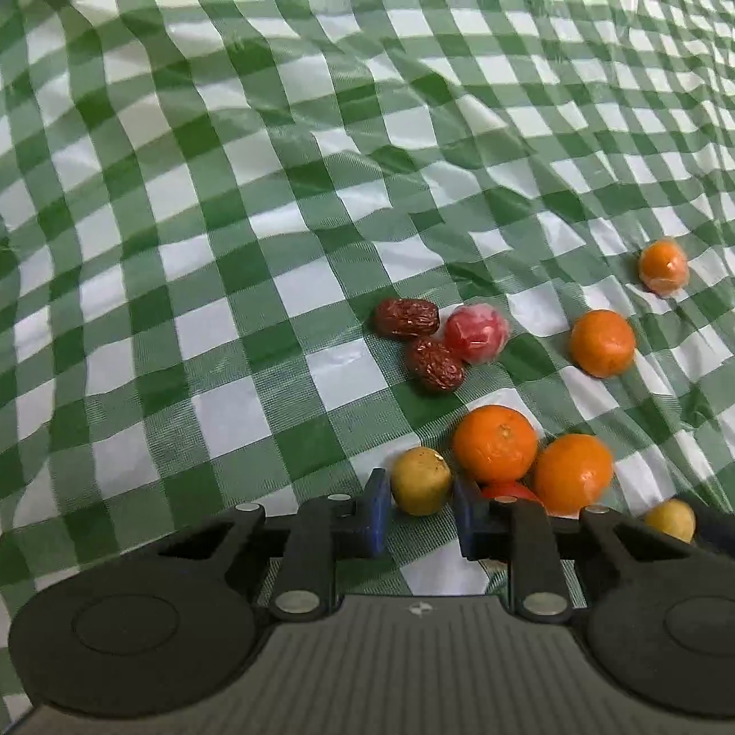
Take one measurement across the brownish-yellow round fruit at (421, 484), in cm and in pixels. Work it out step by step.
Physical span ≈ 2.5 cm
Edge pixels: (421, 446), (421, 515)
Span in the image = 515 − 446 = 69 px
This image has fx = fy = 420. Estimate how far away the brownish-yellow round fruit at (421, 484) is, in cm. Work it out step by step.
Depth = focal length × physical span ÷ span in the image = 420 × 2.5 ÷ 69 = 15.2 cm
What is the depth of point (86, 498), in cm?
14.7
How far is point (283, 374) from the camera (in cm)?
19.9
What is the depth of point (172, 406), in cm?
18.0
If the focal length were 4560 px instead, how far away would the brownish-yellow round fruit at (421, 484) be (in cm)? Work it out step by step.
Depth = focal length × physical span ÷ span in the image = 4560 × 2.5 ÷ 69 = 165.2 cm
